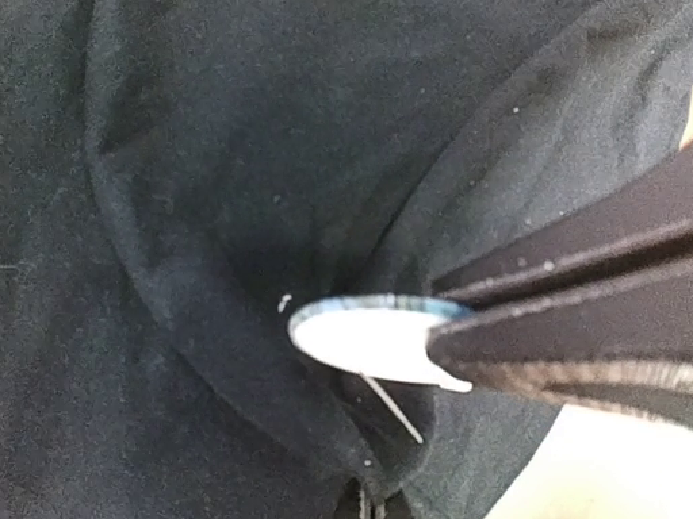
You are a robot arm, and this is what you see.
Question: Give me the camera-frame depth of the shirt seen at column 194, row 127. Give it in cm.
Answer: 13.4 cm.

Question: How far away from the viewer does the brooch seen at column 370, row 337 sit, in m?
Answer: 0.075 m.

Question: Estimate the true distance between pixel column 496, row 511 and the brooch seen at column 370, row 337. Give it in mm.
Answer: Just about 131 mm.

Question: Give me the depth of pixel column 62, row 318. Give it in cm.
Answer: Its depth is about 12.5 cm.

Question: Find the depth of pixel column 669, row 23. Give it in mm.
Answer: 172 mm.

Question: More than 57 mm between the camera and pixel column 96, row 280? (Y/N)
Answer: Y

